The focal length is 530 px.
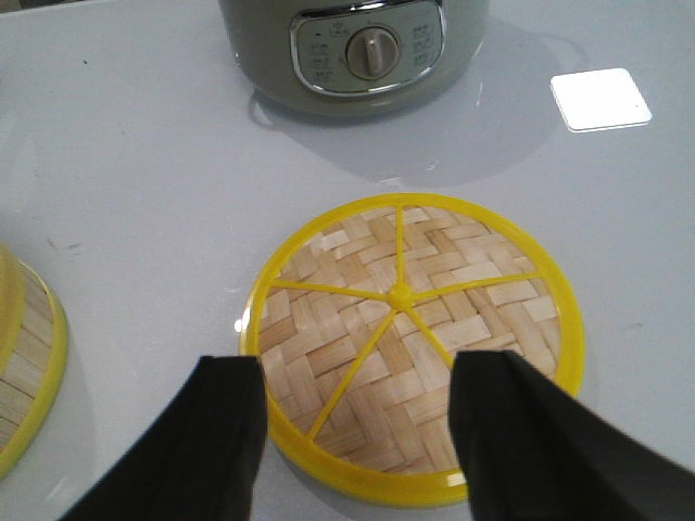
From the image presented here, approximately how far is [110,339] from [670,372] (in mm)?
376

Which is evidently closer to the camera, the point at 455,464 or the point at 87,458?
the point at 455,464

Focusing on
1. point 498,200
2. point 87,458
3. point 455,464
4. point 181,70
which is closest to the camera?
point 455,464

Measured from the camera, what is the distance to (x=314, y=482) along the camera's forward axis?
323mm

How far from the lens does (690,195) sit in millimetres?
409

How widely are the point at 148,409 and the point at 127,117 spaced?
0.311 m

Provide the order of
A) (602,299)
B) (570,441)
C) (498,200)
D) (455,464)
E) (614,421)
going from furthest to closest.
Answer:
(498,200) → (602,299) → (614,421) → (455,464) → (570,441)

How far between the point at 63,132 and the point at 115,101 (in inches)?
2.37

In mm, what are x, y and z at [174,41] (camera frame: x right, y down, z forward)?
(-192, -233, 608)

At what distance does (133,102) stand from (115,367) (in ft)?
0.971

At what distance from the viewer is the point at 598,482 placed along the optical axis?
70 mm

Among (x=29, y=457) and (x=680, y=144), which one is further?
(x=680, y=144)

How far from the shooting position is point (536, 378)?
0.319 ft

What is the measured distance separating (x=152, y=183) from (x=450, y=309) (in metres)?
0.293

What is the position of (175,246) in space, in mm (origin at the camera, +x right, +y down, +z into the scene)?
(-137, -1, 434)

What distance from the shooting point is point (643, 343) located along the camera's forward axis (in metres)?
0.347

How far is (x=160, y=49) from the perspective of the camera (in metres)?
0.601

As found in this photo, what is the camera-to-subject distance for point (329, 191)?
0.452 meters

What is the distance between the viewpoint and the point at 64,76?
0.591 meters

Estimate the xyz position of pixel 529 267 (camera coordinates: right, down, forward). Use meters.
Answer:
(0.124, 0.013, 0.361)

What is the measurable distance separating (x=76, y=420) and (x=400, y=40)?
1.161 feet

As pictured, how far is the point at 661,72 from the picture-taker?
0.493 meters

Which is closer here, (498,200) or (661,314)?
(661,314)
